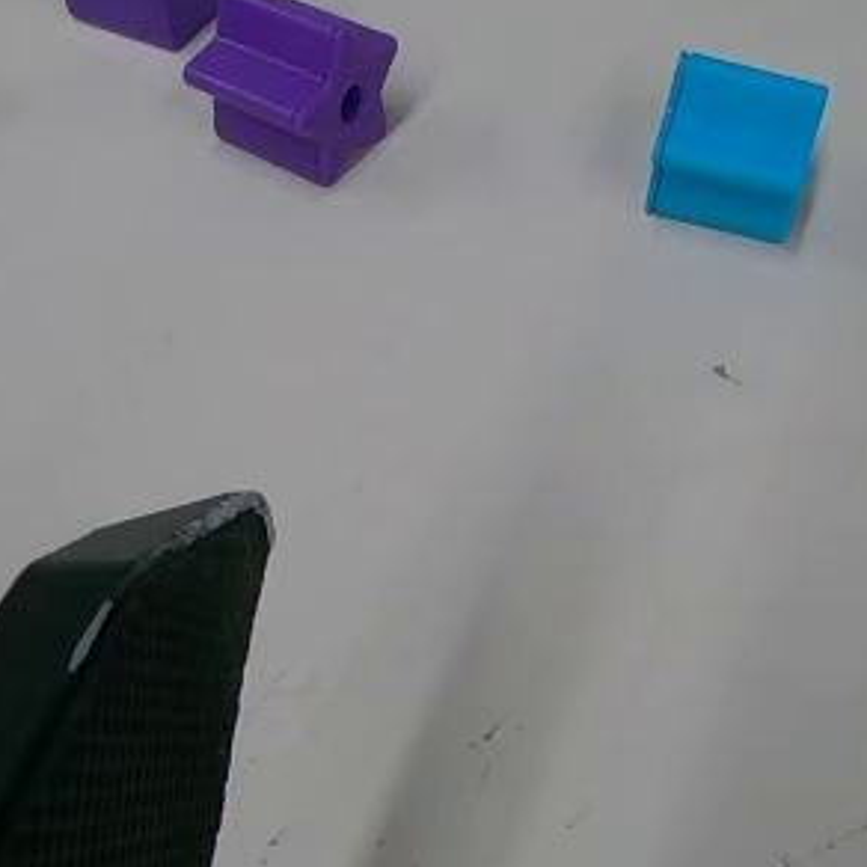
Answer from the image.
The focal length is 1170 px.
distance camera to the blue block located at (740,141): 215 mm
width (the blue block located at (740,141)): 29 mm
